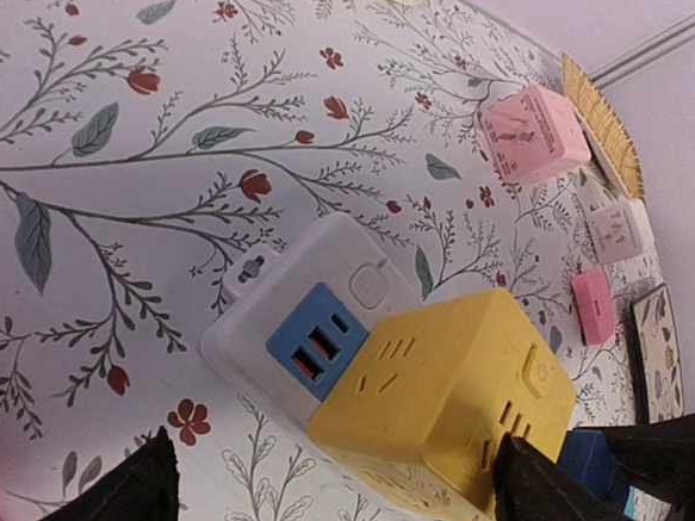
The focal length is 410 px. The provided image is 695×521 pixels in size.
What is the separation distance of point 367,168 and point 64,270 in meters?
0.158

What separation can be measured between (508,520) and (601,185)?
0.476 metres

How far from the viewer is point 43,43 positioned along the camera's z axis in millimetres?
133

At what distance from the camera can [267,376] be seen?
0.128 meters

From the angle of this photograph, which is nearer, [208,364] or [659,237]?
[208,364]

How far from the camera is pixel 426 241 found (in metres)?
0.228

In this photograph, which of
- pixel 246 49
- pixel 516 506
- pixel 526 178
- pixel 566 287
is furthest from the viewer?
pixel 566 287

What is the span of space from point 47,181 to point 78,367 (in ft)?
0.239

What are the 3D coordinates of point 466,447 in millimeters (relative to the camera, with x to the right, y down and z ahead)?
(30, 46, 91)

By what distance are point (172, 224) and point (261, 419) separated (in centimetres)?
8.6

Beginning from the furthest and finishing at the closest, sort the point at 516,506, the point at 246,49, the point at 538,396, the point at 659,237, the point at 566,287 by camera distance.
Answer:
the point at 659,237 → the point at 566,287 → the point at 246,49 → the point at 538,396 → the point at 516,506

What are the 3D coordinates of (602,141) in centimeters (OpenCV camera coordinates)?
(35.8, -16.6, 47.6)

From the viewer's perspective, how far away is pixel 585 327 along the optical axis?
1.012 feet

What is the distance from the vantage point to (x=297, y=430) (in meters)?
0.140

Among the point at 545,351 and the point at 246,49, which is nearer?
the point at 545,351

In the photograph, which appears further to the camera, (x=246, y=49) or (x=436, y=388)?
(x=246, y=49)

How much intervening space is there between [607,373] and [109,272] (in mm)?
409

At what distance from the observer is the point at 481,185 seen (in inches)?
10.84

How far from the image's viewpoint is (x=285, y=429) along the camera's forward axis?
0.500 feet

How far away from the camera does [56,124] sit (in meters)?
0.132

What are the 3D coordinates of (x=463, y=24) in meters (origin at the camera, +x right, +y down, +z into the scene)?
(0.116, -0.233, 0.345)

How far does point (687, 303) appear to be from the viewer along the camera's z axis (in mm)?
534

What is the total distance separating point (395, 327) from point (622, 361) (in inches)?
14.45
